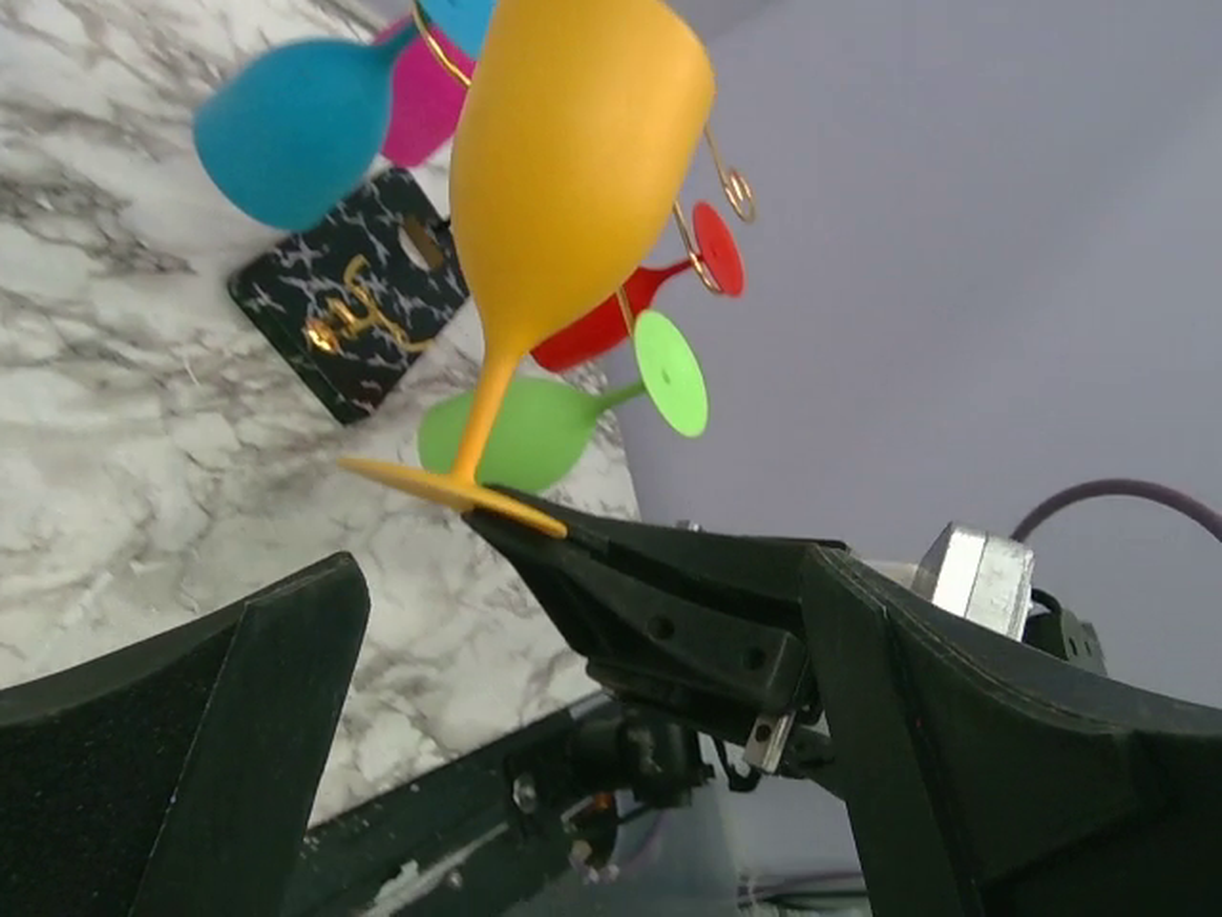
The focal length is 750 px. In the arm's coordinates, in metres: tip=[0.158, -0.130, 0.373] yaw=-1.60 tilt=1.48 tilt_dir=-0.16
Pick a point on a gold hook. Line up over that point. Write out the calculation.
Gold hook: at (451, 67)
Going straight down, the gripper lands: left of the image
Error right in the image ~ 0.015 m
Error up in the image ~ 0.277 m
Image right, in the arm's axes = (cos(yaw), sin(yaw)) = (cos(-1.60), sin(-1.60)) = (-0.029, -1.000)
Image up, in the arm's axes = (-sin(yaw), cos(yaw)) = (1.000, -0.029)
Move = error right * image right + error up * image up = 0.015 * (-0.029, -1.000) + 0.277 * (1.000, -0.029) = (0.277, -0.023) m
New position = tip + move = (0.158, -0.130) + (0.277, -0.023) = (0.435, -0.153) m
Length of the move = sqrt(0.277**2 + (-0.023)**2) = 0.278 m
Lined up before the move (within 0.02 m)? 0.278 >= 0.02, so no
